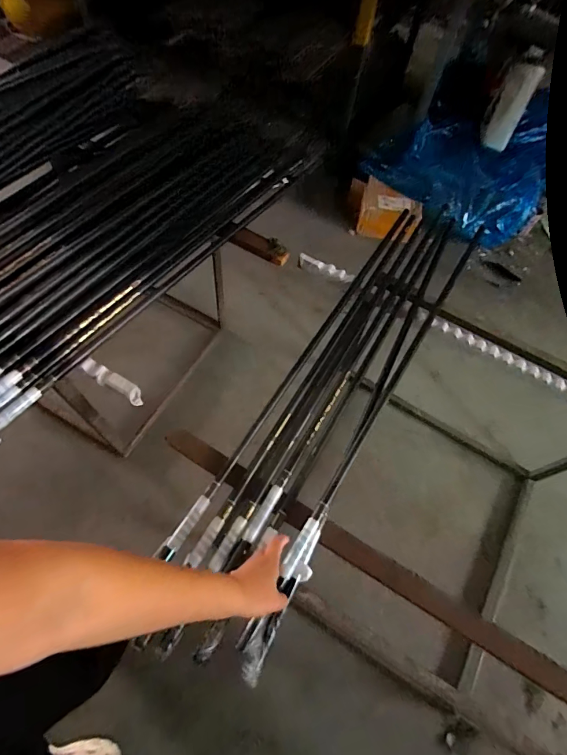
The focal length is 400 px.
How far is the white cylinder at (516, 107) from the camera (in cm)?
148.3
